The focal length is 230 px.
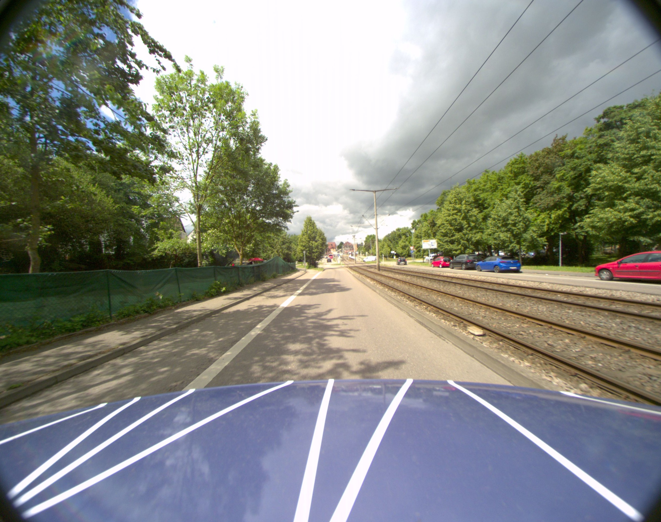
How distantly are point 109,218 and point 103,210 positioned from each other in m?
0.55

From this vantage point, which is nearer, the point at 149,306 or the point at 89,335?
the point at 89,335

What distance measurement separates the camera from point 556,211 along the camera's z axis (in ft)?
76.7

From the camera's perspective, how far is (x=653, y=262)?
33.1 feet

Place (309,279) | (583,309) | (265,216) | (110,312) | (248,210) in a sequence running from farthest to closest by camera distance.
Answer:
(309,279) → (265,216) → (248,210) → (583,309) → (110,312)

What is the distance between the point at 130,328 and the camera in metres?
5.98

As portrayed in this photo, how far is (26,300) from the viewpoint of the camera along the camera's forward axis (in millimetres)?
4439

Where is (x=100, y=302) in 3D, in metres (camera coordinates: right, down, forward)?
(-5.76, 0.98, 5.77)

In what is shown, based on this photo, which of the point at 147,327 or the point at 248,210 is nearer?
the point at 147,327

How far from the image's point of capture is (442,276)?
19.0 meters

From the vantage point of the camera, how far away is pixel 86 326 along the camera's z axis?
5267mm

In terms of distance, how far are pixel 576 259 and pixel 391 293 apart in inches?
1294

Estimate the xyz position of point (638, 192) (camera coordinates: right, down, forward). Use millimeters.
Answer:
(16297, -3756, 12350)

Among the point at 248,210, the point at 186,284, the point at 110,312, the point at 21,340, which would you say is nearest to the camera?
the point at 21,340

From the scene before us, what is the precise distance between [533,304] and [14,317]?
1305 centimetres

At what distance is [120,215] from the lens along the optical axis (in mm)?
21218

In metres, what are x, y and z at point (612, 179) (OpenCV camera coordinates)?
(16.07, -4.84, 13.30)

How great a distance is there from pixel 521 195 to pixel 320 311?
82.0ft

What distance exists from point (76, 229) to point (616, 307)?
2942cm

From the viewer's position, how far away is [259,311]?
8271 millimetres

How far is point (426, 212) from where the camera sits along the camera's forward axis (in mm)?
57918

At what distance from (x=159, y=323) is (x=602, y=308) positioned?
12.8m

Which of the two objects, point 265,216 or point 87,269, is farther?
point 87,269
